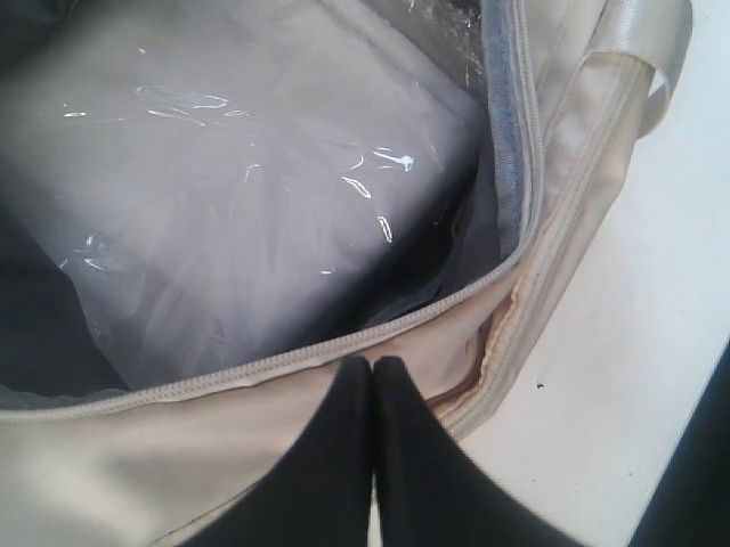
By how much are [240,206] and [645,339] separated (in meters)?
0.23

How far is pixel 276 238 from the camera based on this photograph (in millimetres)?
279

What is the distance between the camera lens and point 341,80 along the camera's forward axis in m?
0.30

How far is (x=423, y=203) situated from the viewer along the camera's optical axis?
278mm

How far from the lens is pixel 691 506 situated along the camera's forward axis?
0.944 ft

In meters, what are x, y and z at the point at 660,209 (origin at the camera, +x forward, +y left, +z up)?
(0.322, -0.169, 0.022)

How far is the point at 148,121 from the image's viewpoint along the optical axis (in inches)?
11.73

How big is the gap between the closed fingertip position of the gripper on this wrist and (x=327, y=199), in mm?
173

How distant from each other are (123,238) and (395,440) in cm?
23.9

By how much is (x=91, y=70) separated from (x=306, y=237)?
14.7cm

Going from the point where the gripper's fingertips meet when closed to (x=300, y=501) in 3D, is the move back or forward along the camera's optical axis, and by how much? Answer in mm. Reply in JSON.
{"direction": "back", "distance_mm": 52}

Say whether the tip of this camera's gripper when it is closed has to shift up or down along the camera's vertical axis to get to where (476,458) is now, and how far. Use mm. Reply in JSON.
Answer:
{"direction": "down", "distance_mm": 77}

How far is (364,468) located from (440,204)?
20.9cm

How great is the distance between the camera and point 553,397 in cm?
29.9

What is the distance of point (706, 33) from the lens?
0.35 meters

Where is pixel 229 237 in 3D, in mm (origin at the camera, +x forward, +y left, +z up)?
(282, 67, 5)

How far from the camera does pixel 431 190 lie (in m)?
0.28

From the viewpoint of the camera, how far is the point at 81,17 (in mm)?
294

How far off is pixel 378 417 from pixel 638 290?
0.869 ft

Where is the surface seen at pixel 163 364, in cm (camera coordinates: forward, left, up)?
(26.8, 9.5, -5.5)

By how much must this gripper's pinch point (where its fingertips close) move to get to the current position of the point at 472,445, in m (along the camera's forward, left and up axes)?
(0.174, -0.055, -0.070)

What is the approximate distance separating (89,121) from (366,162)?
5.79 inches
